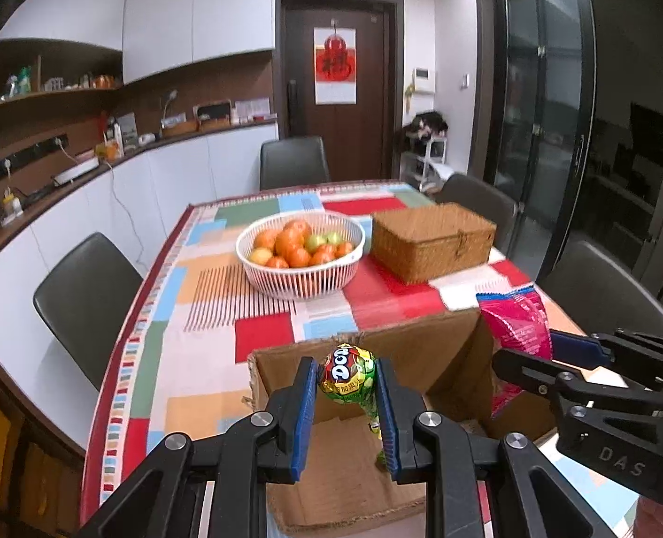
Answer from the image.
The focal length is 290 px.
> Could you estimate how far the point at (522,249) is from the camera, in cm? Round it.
around 153 cm
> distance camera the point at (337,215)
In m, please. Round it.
around 0.66 m
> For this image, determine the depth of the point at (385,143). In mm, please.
around 2292 mm
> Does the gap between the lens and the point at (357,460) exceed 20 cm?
yes
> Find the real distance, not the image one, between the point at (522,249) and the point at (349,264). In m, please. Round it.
around 1.55 m
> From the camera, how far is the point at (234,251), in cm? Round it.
around 69 cm
